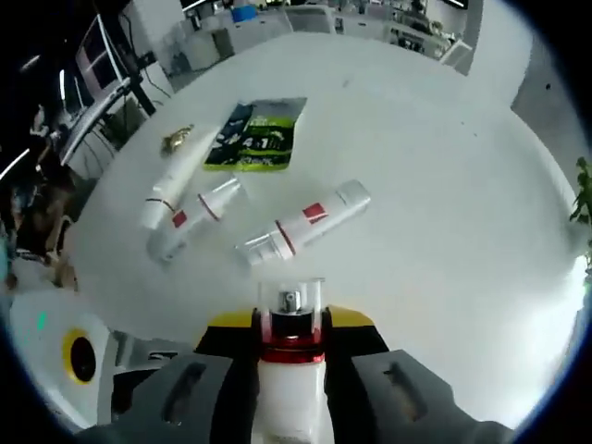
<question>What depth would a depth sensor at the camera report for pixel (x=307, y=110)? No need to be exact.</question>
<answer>26 centimeters</answer>
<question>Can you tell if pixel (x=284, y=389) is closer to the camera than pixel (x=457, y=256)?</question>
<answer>yes</answer>
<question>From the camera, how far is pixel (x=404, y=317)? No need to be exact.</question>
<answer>13 centimeters</answer>
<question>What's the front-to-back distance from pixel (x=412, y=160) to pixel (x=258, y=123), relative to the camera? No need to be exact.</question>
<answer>5 centimeters</answer>
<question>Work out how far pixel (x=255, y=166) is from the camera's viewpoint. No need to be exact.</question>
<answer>22 centimeters</answer>
